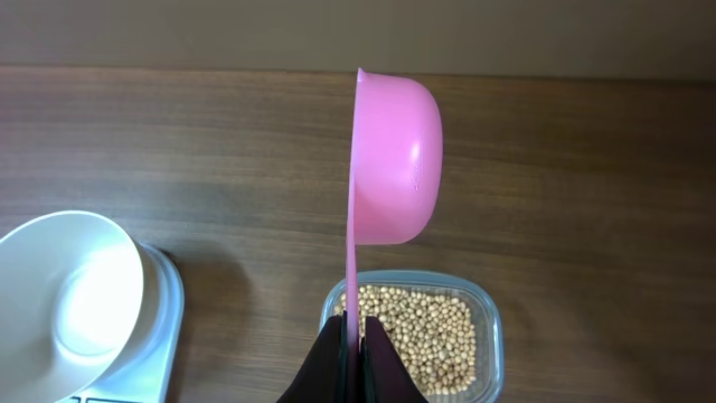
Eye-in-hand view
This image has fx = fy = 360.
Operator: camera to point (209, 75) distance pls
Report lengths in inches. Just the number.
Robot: 20.5
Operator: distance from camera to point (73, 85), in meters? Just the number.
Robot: 0.525
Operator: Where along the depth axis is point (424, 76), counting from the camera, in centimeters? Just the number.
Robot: 50.4
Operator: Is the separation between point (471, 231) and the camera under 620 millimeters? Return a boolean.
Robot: true
